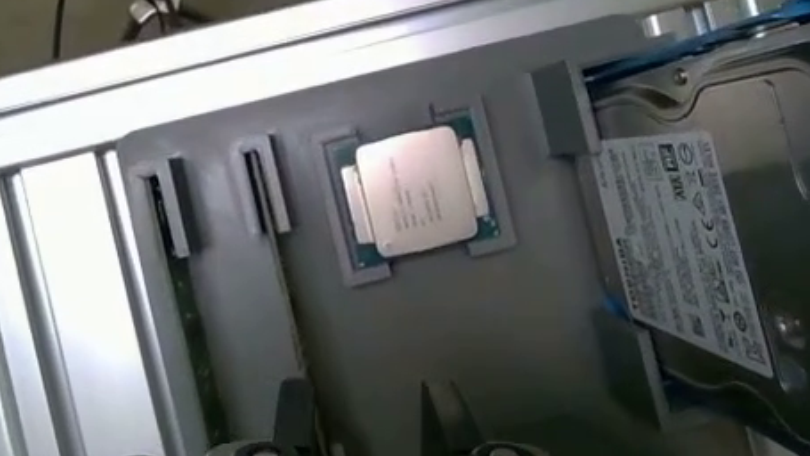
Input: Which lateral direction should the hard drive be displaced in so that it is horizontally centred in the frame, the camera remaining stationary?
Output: left
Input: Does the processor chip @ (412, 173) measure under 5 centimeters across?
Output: yep
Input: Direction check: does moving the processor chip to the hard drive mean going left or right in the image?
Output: right
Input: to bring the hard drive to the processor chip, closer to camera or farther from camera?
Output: farther
